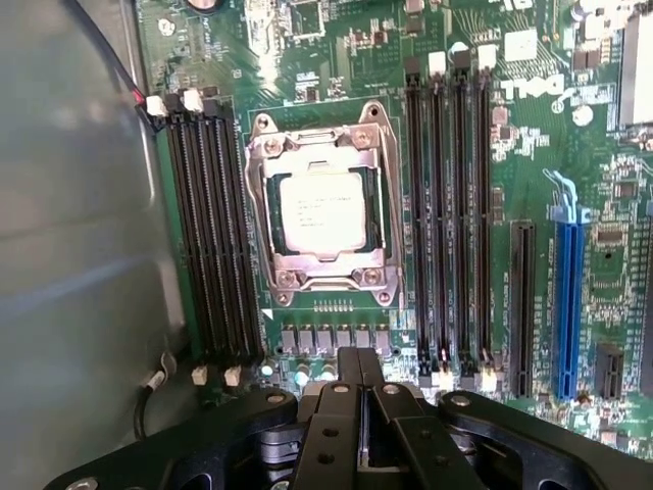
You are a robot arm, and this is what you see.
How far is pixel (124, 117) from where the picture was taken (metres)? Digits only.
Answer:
0.20
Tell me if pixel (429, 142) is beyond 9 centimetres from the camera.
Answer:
Yep.
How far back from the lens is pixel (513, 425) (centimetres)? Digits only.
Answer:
9
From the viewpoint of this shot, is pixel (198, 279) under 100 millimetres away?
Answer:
Nope.
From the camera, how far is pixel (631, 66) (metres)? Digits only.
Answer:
0.17
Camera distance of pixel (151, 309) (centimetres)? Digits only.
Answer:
22
